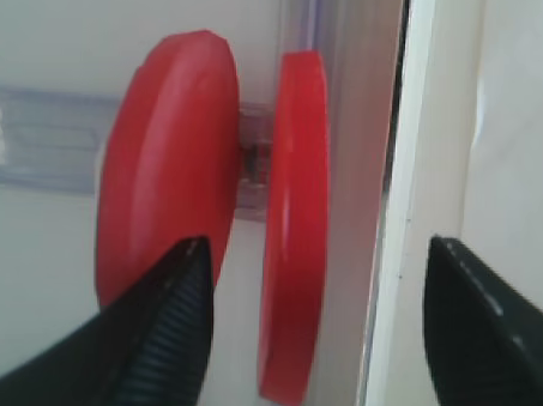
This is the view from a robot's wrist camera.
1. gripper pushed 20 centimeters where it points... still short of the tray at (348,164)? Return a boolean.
False
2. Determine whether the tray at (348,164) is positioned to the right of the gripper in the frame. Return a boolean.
True
